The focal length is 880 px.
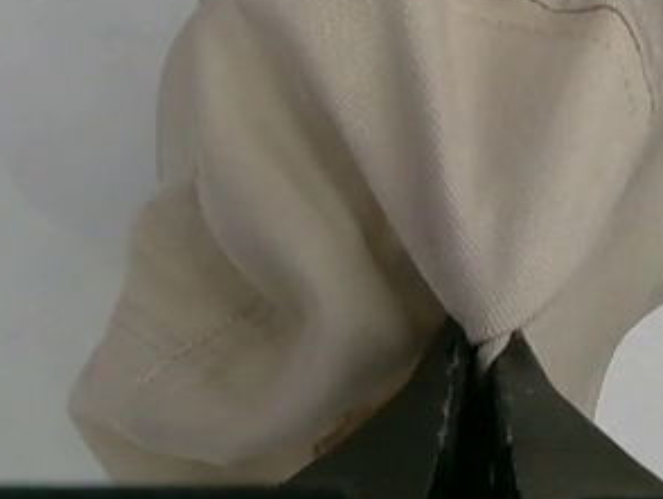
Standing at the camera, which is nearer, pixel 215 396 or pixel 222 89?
pixel 222 89

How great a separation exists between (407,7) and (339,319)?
51mm

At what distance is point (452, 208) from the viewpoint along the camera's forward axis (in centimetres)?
13.2

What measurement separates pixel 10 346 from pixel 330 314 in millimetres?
341

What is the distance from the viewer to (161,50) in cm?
45.9

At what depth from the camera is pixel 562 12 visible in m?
0.15

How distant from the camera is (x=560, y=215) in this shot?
133mm

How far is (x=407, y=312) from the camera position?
146 millimetres

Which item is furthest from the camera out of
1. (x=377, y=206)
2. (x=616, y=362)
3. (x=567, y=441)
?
(x=616, y=362)

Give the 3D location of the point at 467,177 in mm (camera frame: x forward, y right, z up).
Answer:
(135, 21, 11)

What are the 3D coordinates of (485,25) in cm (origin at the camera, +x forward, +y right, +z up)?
(14.8, 2.6, 3.8)

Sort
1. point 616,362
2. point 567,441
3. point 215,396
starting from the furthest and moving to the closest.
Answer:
1. point 616,362
2. point 215,396
3. point 567,441

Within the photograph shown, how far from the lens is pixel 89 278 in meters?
0.45

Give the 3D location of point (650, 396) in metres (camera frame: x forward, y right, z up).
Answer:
(0.423, 0.159, -0.074)

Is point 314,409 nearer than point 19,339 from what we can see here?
Yes

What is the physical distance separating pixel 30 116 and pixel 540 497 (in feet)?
1.41

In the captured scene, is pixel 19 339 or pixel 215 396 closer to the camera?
pixel 215 396

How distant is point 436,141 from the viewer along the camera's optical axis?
0.14 m

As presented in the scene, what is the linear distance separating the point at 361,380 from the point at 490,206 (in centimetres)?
3.8

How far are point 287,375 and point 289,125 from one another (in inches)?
1.72

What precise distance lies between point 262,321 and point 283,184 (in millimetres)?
30

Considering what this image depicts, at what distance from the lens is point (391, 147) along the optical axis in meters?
0.14

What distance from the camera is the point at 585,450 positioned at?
0.278 ft
